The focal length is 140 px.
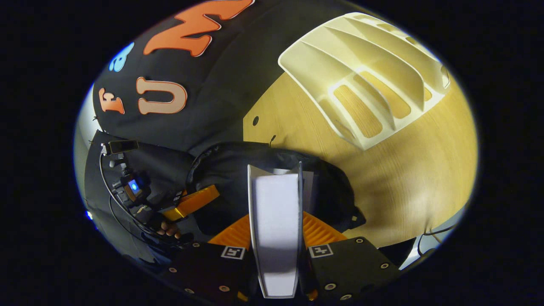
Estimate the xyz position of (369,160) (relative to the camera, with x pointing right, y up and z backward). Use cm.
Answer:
(19.1, -0.8, -21.9)

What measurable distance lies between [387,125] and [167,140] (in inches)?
44.59

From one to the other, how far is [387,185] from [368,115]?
6.66 inches

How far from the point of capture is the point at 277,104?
53.8 cm

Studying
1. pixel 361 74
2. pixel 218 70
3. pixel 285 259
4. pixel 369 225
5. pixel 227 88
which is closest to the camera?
pixel 285 259

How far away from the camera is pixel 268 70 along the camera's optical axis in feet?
1.649

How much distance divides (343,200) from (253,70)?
625 millimetres

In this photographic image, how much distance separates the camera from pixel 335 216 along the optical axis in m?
0.224

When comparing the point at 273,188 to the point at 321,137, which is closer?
the point at 273,188

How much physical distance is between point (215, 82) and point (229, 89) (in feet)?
0.309

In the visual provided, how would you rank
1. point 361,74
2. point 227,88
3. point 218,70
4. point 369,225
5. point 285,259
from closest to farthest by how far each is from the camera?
point 285,259 → point 369,225 → point 361,74 → point 218,70 → point 227,88

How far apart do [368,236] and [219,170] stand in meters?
0.352

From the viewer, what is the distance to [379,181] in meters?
0.193

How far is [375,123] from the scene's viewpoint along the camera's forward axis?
0.214 metres

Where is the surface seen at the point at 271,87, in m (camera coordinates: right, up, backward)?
(-0.008, 0.403, -0.614)

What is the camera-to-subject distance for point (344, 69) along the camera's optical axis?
0.250m

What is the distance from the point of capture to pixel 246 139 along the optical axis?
739 mm

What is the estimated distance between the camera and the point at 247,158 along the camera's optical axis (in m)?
0.283

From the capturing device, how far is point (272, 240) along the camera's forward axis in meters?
0.085

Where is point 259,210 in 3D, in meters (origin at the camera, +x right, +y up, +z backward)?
(-0.010, -0.046, -0.096)

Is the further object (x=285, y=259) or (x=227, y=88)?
(x=227, y=88)

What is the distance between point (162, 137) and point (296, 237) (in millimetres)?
1016

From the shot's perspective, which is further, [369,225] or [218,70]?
[218,70]
